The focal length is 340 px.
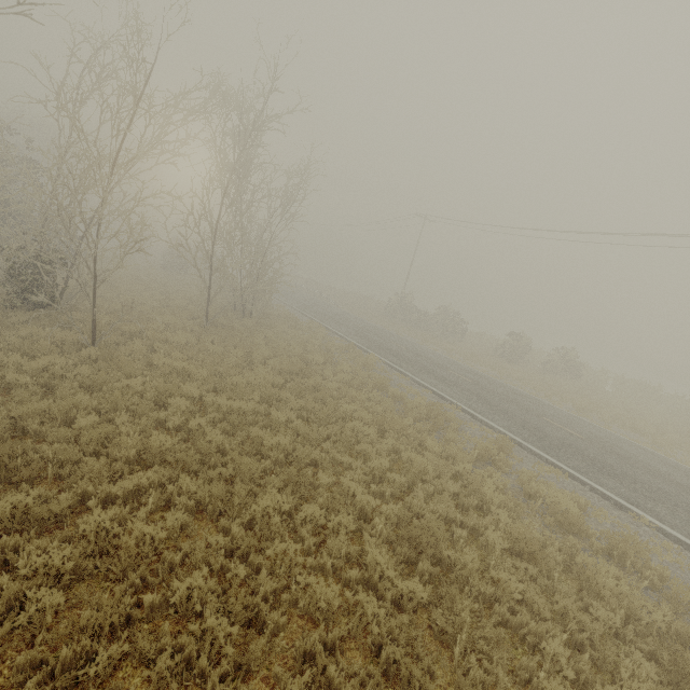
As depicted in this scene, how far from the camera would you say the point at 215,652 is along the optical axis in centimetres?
400

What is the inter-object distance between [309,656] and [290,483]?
3039mm

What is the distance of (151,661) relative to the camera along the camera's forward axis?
154 inches

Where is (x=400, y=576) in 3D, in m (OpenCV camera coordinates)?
(0.88, 3.64, 5.44)

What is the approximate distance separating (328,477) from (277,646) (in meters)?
3.57

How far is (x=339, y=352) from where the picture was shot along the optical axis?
19344 mm

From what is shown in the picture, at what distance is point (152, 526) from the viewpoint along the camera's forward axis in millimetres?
5004

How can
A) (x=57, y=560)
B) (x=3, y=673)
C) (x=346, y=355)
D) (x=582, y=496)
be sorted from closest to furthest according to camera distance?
(x=3, y=673)
(x=57, y=560)
(x=582, y=496)
(x=346, y=355)

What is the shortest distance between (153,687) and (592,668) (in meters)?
5.57

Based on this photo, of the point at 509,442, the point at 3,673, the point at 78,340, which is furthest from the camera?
the point at 78,340

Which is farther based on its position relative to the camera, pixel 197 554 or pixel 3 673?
pixel 197 554

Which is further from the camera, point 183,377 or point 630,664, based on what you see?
point 183,377

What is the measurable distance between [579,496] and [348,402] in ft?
23.5

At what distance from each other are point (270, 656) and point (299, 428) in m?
5.13

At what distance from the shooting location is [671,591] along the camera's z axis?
20.3ft

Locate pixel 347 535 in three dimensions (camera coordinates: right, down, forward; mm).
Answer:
(49, 3452, 6258)

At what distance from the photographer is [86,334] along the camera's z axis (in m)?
12.0

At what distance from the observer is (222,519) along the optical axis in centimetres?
593

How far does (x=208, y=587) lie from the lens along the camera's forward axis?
4574 mm

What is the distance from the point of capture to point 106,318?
47.7 feet

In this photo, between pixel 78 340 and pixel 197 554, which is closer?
pixel 197 554
